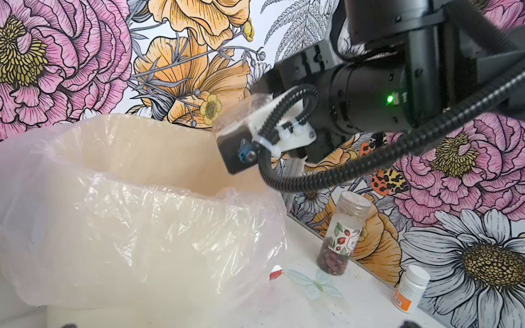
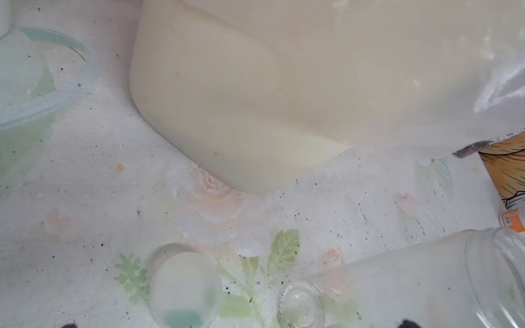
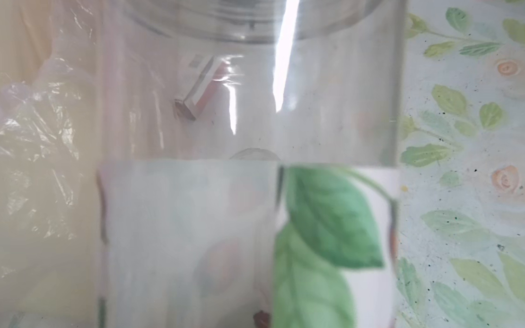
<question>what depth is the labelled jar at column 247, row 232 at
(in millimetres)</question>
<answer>58 mm</answer>
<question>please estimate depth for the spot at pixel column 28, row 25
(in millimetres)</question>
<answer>287 mm</answer>
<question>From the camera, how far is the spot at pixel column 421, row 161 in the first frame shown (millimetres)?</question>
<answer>768 mm</answer>
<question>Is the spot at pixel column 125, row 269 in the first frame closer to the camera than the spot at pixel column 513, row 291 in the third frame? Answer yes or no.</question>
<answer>yes</answer>
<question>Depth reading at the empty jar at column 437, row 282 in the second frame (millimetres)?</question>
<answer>174 mm</answer>
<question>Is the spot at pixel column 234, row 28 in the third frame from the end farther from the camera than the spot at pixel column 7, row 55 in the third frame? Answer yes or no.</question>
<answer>yes</answer>
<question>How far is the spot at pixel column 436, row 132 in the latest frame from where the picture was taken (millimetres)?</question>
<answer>391 mm</answer>
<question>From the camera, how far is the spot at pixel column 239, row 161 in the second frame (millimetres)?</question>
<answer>261 mm</answer>
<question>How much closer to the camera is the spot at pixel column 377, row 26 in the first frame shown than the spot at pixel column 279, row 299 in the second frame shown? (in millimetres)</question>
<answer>59 mm</answer>
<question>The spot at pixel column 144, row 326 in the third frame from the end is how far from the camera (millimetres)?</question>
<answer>285 mm</answer>
